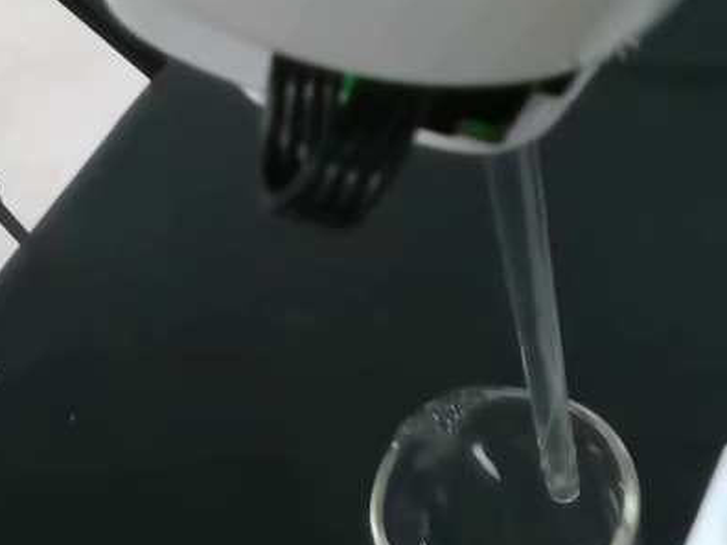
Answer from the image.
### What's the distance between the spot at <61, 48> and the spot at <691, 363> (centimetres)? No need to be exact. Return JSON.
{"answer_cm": 184}

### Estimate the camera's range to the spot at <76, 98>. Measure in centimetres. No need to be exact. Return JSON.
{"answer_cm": 195}

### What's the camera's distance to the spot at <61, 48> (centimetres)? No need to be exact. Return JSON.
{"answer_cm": 207}

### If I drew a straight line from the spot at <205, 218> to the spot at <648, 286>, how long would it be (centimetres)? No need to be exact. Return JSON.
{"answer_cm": 21}

